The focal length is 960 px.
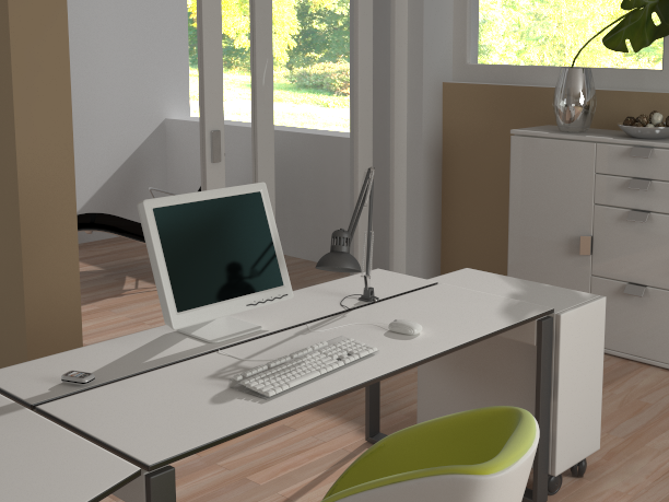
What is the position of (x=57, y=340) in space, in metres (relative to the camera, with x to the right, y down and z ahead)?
(-1.16, 0.37, 4.14)

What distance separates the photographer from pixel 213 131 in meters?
4.66

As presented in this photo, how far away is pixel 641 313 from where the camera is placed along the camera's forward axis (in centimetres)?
465

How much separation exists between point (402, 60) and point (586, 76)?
1254 mm

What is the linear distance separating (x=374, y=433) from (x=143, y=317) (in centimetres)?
211

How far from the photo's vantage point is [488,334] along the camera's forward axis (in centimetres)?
295

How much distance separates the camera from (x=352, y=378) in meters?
2.59

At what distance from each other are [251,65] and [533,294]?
2.07 meters

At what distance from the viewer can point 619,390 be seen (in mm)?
4363

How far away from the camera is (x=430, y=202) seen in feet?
19.1

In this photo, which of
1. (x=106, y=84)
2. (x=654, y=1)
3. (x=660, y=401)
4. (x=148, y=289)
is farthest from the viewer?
(x=106, y=84)

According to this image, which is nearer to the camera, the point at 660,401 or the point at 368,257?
the point at 368,257

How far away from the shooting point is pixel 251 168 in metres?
4.91

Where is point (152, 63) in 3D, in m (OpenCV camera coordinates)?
(-1.44, -1.49, 7.63)

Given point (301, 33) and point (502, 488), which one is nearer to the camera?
point (502, 488)

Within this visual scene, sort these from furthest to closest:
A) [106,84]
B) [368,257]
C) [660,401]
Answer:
[106,84], [660,401], [368,257]

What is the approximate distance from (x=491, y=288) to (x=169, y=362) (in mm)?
1317

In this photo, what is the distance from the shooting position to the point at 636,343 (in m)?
4.70

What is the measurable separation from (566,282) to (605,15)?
1449 millimetres

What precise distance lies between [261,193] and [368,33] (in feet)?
8.19

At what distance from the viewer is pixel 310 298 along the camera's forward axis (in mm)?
3362

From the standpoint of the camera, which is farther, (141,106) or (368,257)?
(141,106)

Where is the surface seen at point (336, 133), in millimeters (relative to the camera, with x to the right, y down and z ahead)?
(9, -648, 5297)
